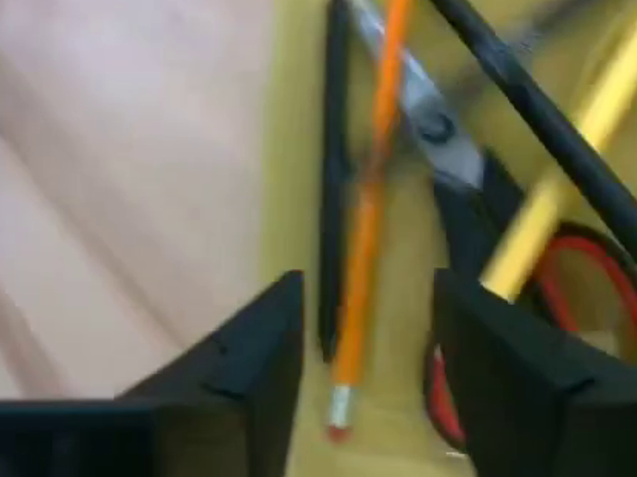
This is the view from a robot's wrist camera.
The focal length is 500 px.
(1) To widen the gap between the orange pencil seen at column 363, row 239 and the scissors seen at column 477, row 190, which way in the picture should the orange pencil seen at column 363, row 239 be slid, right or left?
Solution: left
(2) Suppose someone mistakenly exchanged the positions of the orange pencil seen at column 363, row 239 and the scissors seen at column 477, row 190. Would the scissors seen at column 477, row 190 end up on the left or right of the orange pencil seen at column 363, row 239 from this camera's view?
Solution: left
